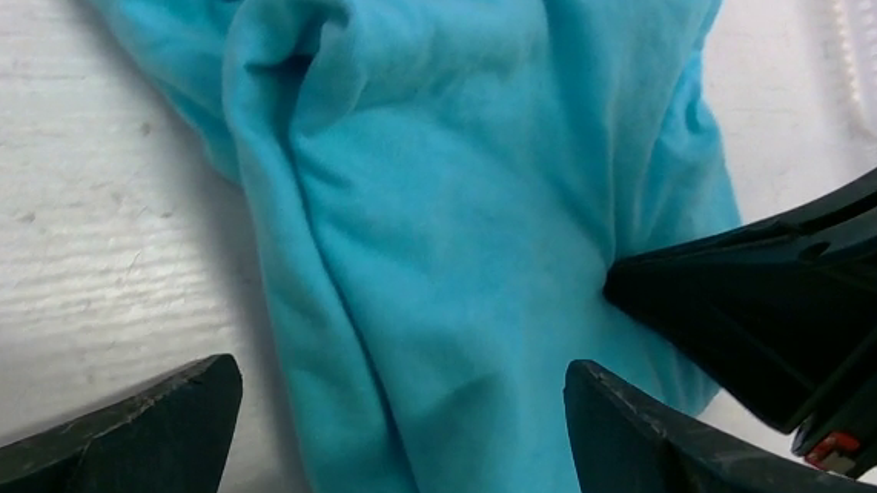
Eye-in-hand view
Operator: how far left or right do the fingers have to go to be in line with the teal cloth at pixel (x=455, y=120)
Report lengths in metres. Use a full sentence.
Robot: The side offset from the fingertips to the teal cloth at pixel (x=455, y=120) works out to 0.015 metres to the right.
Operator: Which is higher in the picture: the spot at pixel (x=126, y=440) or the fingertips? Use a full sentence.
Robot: The fingertips are higher in the picture.
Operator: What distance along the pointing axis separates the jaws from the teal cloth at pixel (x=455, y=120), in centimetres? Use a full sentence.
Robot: The forward offset of the teal cloth at pixel (x=455, y=120) from the gripper's fingertips along the tool axis is 6.6 centimetres.
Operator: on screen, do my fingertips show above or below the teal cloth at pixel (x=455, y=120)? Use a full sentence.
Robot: The fingertips appear below the teal cloth at pixel (x=455, y=120) in the 2D image.
